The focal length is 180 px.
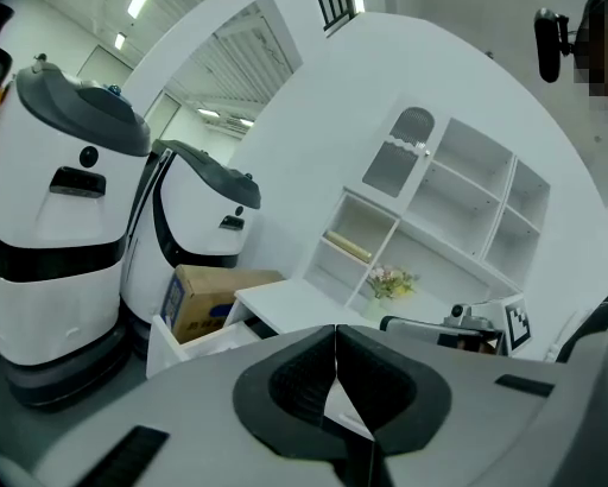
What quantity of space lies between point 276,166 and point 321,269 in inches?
32.95

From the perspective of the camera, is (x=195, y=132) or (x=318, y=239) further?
(x=195, y=132)

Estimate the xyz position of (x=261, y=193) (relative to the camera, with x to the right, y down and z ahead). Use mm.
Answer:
(-325, -380, 1340)

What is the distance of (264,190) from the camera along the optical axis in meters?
1.333

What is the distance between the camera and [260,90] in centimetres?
271.2

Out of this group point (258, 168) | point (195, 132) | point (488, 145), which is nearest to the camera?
point (488, 145)

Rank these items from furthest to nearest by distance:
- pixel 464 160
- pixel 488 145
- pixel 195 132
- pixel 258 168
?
pixel 195 132 → pixel 258 168 → pixel 464 160 → pixel 488 145

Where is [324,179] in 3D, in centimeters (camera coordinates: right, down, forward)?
(13.2, -42.6, 115.3)

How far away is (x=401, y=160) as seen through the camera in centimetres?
72.9

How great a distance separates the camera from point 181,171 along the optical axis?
2.300 ft

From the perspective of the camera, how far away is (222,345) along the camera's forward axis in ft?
1.759

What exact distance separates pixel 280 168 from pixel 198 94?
5272 millimetres

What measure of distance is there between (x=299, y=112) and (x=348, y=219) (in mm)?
1022

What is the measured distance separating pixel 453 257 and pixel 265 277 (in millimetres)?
1015

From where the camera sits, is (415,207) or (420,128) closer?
(420,128)

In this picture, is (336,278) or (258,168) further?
(258,168)

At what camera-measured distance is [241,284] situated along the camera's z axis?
0.773 metres

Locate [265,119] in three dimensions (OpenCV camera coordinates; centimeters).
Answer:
(-38.0, -110.8, 143.3)

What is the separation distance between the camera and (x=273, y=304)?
23.44 inches

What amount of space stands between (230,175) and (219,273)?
0.451m

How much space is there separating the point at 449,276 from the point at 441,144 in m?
0.845

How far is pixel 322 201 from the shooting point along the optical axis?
1.147 meters

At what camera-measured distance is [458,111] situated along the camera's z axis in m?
0.805
